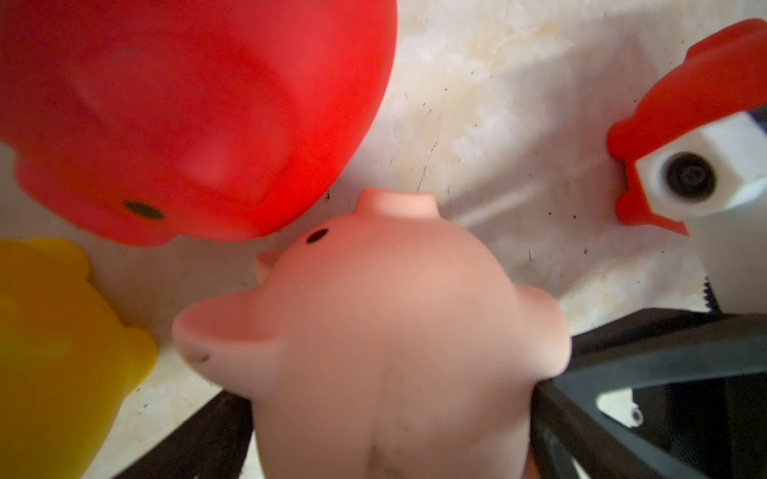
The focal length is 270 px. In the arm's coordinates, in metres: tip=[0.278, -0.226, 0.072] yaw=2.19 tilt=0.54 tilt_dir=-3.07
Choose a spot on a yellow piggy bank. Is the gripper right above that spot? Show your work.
Yellow piggy bank: pixel (76, 361)
Spot straight below the gripper: (353, 327)
Error right in the picture ≈ -0.093 m
Error up in the picture ≈ 0.016 m, ignoring height (the point only appears below the landing spot because of the viewpoint)
Picture right, in the arm's axes = (cos(yaw), sin(yaw)) = (cos(2.19), sin(2.19)) = (-0.580, 0.814)
Picture up, in the arm's axes = (-sin(yaw), cos(yaw)) = (-0.814, -0.580)
Move = error right * picture right + error up * picture up = -0.093 * (-0.580, 0.814) + 0.016 * (-0.814, -0.580) = (0.041, -0.085) m
New position = tip + move = (0.278, -0.226) + (0.041, -0.085) = (0.319, -0.311) m
Length of the move = sqrt(0.041^2 + (-0.085)^2) = 0.094 m
Lined up (within 0.02 m)? 0.094 >= 0.02, so no
